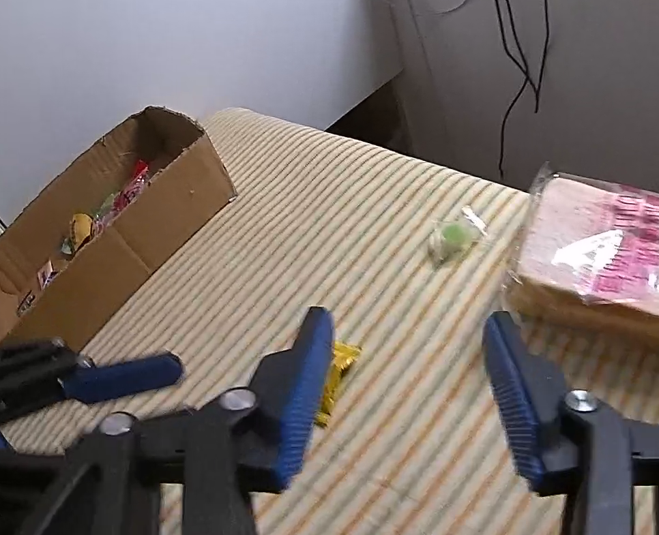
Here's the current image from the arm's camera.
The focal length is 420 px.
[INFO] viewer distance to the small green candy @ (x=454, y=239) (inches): 9
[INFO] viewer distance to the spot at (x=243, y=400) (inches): 3
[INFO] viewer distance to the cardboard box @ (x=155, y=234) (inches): 12
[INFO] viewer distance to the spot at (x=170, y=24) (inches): 15
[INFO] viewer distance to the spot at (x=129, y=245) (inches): 11
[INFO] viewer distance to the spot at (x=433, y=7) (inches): 20
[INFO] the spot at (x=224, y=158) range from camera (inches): 15
